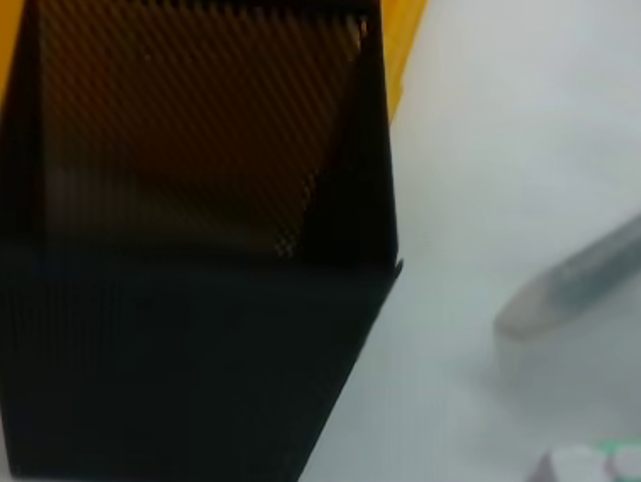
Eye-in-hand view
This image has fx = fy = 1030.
Which is at a greater distance from the camera, the surface at (548, 416) or the surface at (292, 374)?
Answer: The surface at (548, 416)
Compute the depth of the surface at (346, 99) in camera coordinates.
Answer: About 23.3 centimeters
So how far away from us is the surface at (97, 289) in this picture?
Answer: About 17.7 centimeters
How far into the scene is the surface at (287, 211), counting from the camera?
Answer: About 26.9 centimeters
Determine whether the surface at (601, 173) is positioned at a distance of less than 25 centimeters from the camera.
Answer: No
What's the depth to the surface at (267, 2)?
Answer: About 21.6 centimeters
